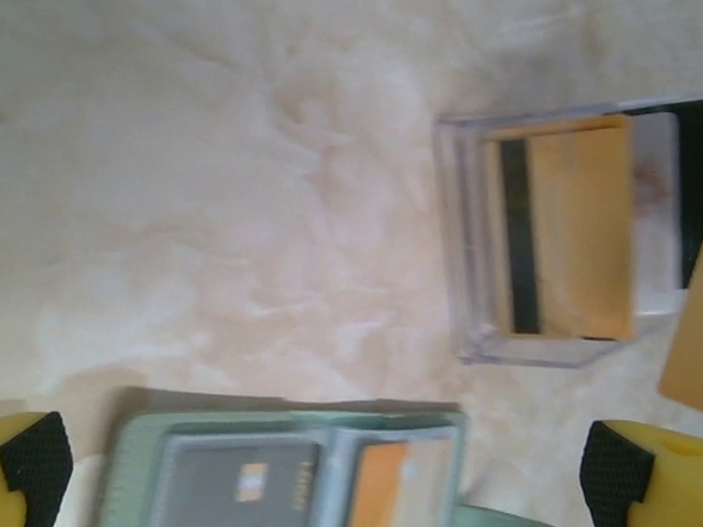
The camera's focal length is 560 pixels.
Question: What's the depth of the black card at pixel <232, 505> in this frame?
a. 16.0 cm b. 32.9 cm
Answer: a

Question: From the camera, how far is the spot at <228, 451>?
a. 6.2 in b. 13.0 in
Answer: a

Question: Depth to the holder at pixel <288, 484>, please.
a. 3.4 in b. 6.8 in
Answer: b

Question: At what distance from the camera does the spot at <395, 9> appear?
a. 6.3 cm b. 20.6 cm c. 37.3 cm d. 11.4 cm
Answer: b

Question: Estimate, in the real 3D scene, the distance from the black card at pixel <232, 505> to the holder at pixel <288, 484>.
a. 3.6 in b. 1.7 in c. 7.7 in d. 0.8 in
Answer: d

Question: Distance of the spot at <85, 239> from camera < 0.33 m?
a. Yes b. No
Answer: a

